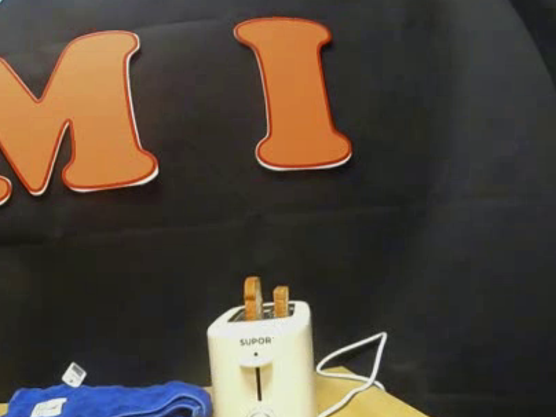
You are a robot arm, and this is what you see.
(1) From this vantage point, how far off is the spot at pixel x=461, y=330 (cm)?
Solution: I'd say 62.0cm.
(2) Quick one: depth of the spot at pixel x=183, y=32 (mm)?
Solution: Looks like 665mm.
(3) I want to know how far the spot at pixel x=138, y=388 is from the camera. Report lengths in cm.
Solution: The camera is 54.9cm from the spot at pixel x=138, y=388.
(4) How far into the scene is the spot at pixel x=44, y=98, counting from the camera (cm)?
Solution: About 62.4cm.
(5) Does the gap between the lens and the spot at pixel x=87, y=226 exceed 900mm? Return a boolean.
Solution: False
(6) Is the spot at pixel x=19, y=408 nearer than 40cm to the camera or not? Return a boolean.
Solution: False
